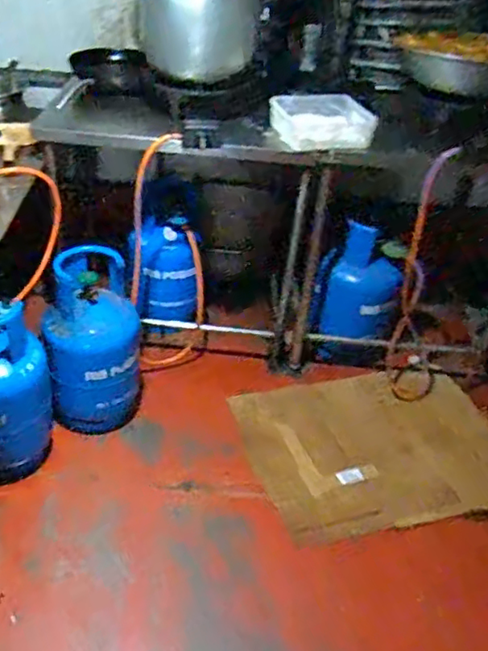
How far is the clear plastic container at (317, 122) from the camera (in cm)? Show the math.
Endpoints: (269, 122), (378, 120)
Real span ≈ 30.7 cm
Span in pixels = √((378 − 269)² + (122 − 120)²) = 109 px
Focal length ≈ 600 px
Distance = focal length × real span ÷ span in pixels = 600 × 30.7 ÷ 109 = 169.0 cm
